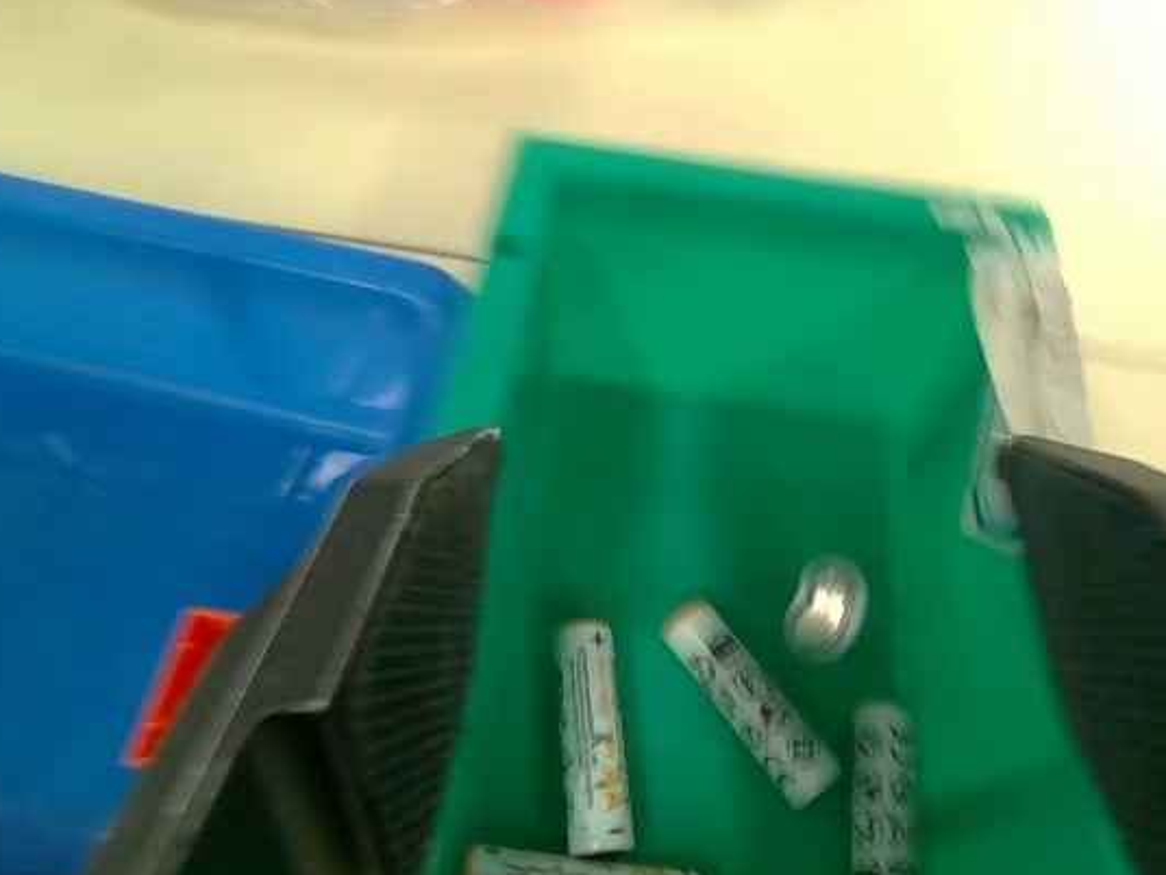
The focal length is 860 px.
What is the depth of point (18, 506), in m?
0.224
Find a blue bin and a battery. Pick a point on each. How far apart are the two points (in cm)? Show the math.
Blue bin: at (103, 490), depth ≈ 22.6 cm
Battery: at (766, 723), depth ≈ 20.1 cm
Difference in the image plane ≈ 17.9 cm
Depth difference = 22.6 − 20.1 = 2.5 cm
Total distance = √(difference in the image plane² + depth difference²) = √(17.9² + 2.5²) = 18.1 cm
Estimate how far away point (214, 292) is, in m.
0.208
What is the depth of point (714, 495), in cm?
23.7
